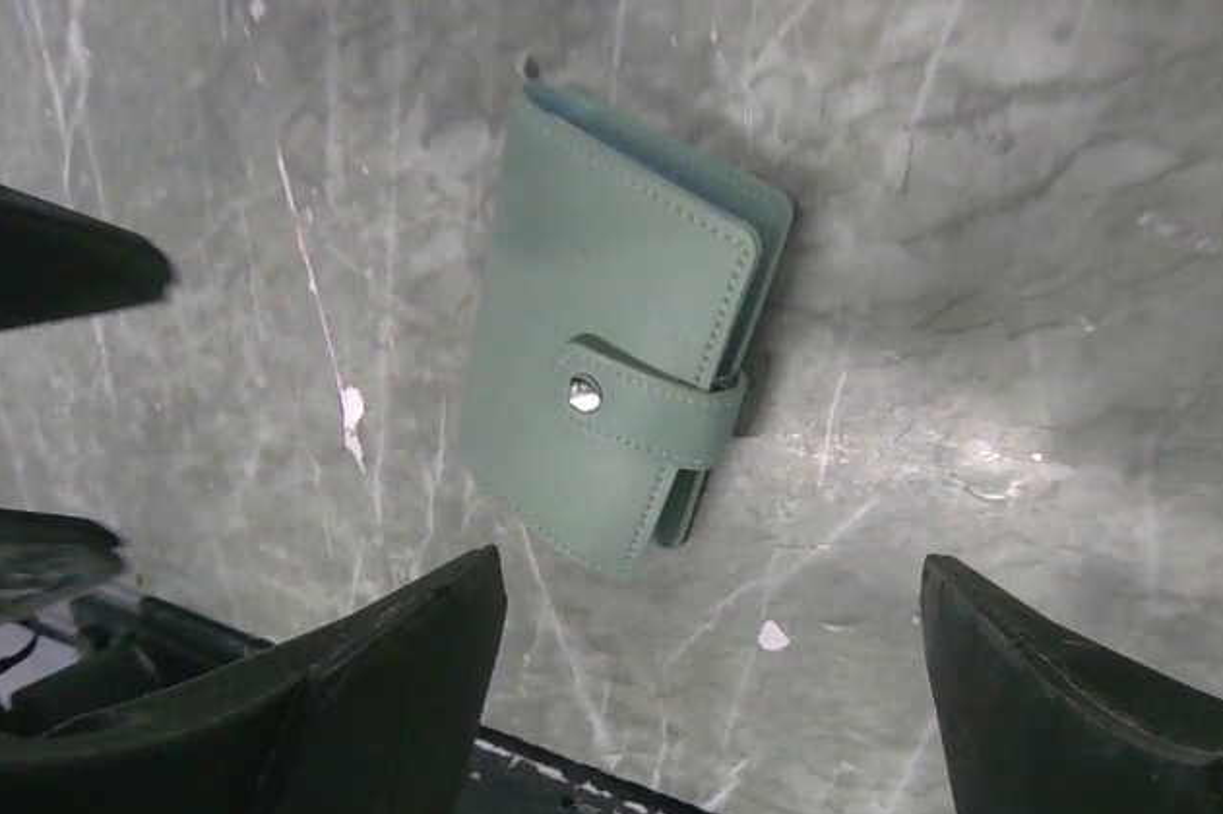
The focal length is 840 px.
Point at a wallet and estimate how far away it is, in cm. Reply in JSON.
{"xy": [636, 227], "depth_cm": 18.6}
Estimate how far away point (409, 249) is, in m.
0.25
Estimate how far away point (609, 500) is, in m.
0.21
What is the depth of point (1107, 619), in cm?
17.8
